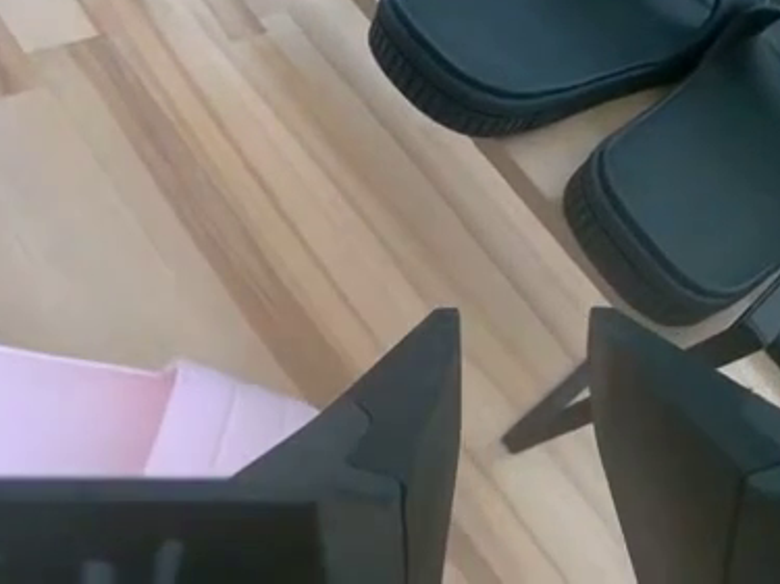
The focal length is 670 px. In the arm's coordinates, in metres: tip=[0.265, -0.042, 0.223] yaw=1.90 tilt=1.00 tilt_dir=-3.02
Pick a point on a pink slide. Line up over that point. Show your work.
Pink slide: pixel (38, 418)
Going straight down, the gripper lands at: (319, 549)
Error right in the image ≈ -0.126 m
Error up in the image ≈ 0.042 m
Image right, in the arm's axes = (cos(yaw), sin(yaw)) = (cos(1.90), sin(1.90)) = (-0.323, 0.946)
Image up, in the arm's axes = (-sin(yaw), cos(yaw)) = (-0.946, -0.323)
Move = error right × image right + error up × image up = -0.126 × (-0.323, 0.946) + 0.042 × (-0.946, -0.323) = (0.001, -0.133) m
Goal = tip + move = (0.265, -0.042) + (0.001, -0.133) = (0.266, -0.175) m
Distance to move = √(0.001² + (-0.133)²) = 0.133 m
Lined up before moving (within 0.02 m)? 0.133 ≥ 0.02, so no
